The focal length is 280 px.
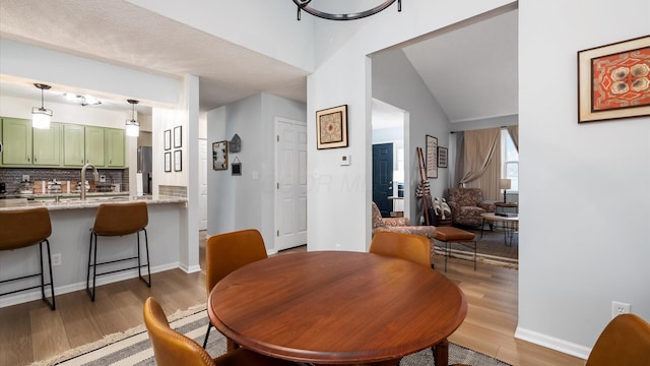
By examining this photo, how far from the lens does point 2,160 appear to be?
4.49 metres

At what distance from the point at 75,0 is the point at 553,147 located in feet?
10.8

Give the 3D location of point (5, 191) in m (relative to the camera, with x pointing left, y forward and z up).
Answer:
(5.37, 4.74, -0.15)

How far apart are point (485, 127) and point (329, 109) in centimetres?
488

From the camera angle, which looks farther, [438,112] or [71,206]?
[438,112]

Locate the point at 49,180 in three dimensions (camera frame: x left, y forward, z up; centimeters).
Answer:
(503, 514, 5)

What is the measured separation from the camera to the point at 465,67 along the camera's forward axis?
5.00 meters

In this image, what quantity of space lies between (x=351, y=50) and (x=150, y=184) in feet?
16.6

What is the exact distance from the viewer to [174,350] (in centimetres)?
64

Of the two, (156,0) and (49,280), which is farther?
(49,280)

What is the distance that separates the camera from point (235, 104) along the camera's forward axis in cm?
468

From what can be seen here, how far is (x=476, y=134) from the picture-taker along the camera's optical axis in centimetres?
646

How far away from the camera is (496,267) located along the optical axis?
346 centimetres

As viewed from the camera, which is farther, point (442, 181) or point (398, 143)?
point (398, 143)

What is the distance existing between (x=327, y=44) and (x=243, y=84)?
1.28 metres

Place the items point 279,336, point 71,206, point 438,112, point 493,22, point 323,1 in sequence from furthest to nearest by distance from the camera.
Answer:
point 438,112 > point 493,22 > point 323,1 > point 71,206 > point 279,336

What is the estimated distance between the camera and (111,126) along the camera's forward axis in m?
5.53

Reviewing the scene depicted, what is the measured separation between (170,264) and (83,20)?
2648 millimetres

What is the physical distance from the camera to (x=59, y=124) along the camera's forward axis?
4973mm

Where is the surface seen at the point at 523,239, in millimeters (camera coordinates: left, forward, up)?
(-1355, 1926, -385)

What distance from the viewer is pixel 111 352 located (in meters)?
1.80

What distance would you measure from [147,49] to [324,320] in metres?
2.93

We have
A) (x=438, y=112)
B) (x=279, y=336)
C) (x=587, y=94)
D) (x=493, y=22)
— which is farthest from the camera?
(x=438, y=112)
